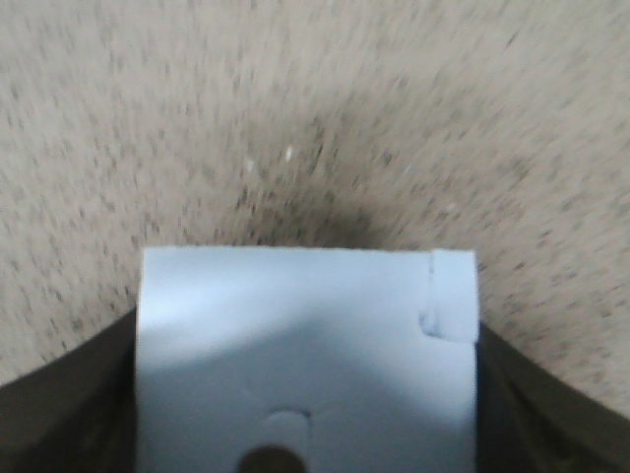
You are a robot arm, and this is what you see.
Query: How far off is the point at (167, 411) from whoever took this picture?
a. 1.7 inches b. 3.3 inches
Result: b.
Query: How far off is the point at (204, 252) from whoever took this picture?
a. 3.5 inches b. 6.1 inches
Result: a.
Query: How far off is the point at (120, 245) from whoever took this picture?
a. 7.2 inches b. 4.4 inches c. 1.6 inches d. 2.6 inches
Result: a.
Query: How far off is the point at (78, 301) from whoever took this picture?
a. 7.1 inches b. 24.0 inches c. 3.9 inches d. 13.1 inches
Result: a.
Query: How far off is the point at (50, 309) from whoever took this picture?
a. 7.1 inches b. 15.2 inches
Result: a.
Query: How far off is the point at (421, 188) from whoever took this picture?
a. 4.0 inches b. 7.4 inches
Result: b.
